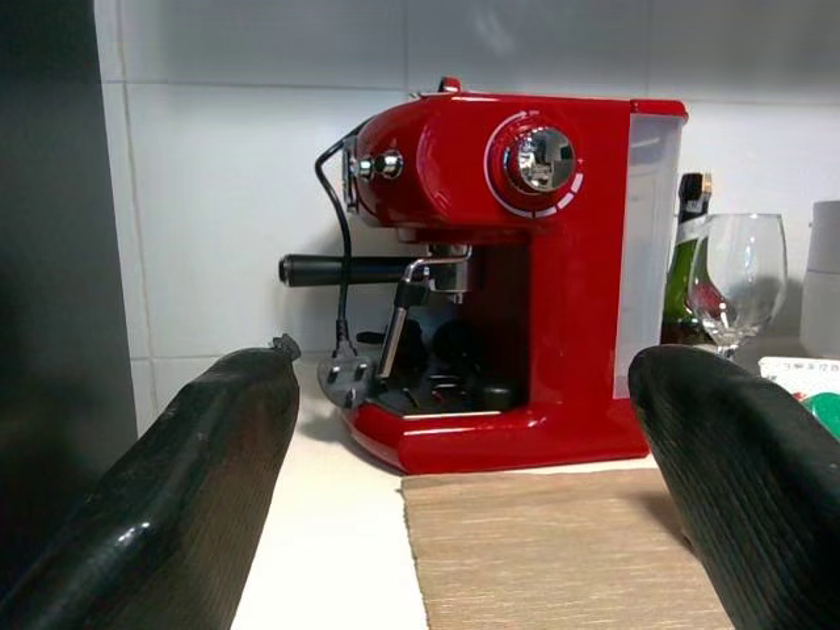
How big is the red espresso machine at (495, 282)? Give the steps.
Physical size ≈ 29.2 cm
Opposite edges: (280, 260), (661, 299)
Size in pixels = √((661 - 280)² + (299 - 260)²) = 383 px
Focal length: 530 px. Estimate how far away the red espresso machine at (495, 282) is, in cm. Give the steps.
Depth = focal length × physical size / size in pixels = 530 × 29.2 / 383 = 40.4 cm
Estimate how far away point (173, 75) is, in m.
0.49
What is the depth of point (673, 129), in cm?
37.3
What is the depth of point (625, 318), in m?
0.39
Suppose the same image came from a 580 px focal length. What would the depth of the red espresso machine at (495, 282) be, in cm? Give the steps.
Depth = focal length × physical size / size in pixels = 580 × 29.2 / 383 = 44.2 cm
